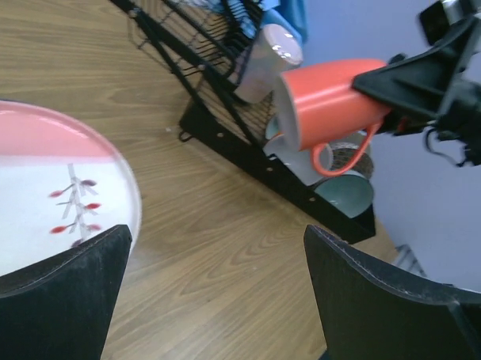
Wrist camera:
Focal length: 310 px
From the camera's view, to sweep the orange mug @ (321, 110) away from the gripper, do you sweep to the right? yes
Gripper yanks the orange mug @ (321, 110) sideways, camera view: which way does it go, left or right? left
Where would the patterned plate @ (55, 185) land, bottom or top, once the image is given a quarter-turn clockwise? top
